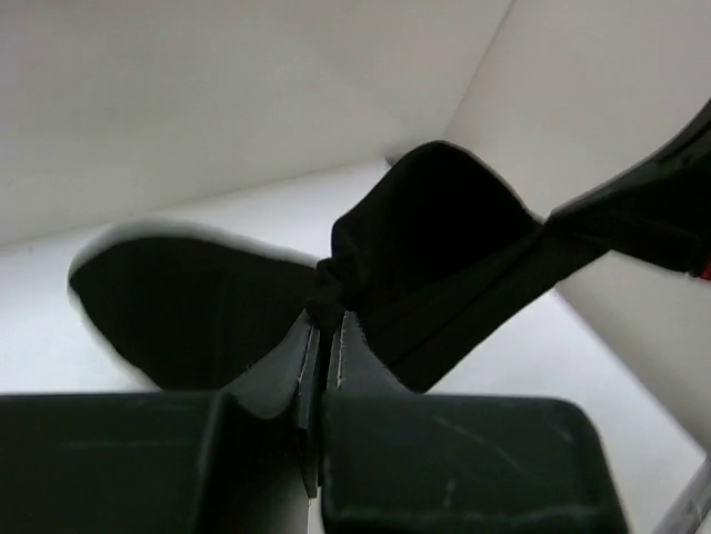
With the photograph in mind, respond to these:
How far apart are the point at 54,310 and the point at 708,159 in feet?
1.94

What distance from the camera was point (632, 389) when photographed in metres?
0.66

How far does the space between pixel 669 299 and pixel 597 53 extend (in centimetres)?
38.8

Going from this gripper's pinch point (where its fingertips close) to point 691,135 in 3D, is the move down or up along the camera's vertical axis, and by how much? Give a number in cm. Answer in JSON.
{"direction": "up", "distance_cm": 9.8}

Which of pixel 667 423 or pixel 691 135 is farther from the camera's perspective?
pixel 667 423

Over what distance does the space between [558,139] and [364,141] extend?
0.33 meters

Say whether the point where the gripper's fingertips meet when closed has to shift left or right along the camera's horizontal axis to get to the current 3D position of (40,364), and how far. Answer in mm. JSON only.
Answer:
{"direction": "left", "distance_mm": 313}

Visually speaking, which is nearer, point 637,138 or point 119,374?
point 119,374

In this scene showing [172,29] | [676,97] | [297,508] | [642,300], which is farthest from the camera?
[642,300]

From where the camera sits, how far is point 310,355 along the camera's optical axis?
0.10 meters

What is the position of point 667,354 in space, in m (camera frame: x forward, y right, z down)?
(0.697, 0.517, 0.134)

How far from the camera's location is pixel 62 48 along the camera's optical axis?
0.41m

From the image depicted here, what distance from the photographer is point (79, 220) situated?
55.9 centimetres

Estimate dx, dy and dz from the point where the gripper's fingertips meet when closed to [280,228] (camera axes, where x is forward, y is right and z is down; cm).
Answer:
(49.4, -9.3, -7.9)

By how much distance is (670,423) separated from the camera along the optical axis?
643mm

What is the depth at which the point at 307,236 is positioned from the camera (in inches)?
25.55

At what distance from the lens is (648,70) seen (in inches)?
23.32

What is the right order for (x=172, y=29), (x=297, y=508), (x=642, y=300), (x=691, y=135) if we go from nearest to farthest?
(x=297, y=508), (x=691, y=135), (x=172, y=29), (x=642, y=300)

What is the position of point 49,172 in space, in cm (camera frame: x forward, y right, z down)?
(50.0, -34.5, -11.4)

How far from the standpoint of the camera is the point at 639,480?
0.57m

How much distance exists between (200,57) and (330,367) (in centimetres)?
50.1

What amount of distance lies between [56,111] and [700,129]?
1.831 feet

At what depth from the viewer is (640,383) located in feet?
2.21

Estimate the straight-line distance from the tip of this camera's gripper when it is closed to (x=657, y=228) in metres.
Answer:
0.24

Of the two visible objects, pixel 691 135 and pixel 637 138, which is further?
pixel 637 138

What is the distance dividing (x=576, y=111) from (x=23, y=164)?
765 mm

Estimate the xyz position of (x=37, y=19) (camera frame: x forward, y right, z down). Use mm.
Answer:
(382, -274, -222)
